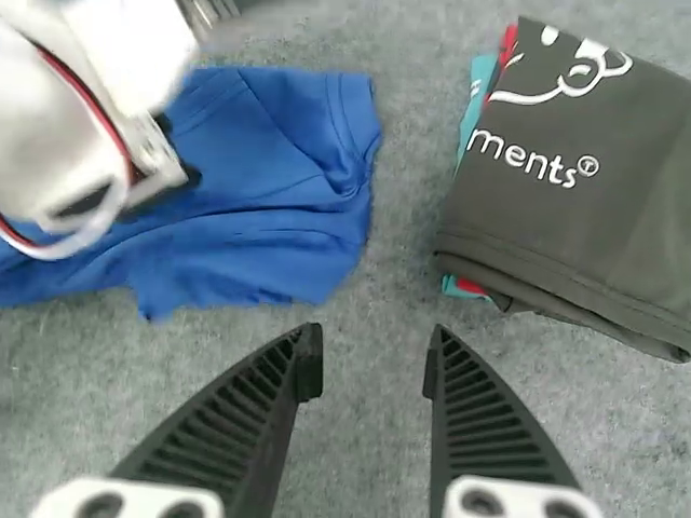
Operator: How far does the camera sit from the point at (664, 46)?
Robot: roughly 38.3 cm
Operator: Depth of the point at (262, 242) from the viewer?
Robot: roughly 28.4 cm
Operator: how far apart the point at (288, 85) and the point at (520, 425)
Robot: roughly 25.6 cm
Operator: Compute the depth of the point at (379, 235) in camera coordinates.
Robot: roughly 31.3 cm
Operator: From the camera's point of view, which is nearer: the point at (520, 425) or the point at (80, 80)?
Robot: the point at (520, 425)
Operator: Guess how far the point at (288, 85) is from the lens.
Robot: roughly 29.6 cm
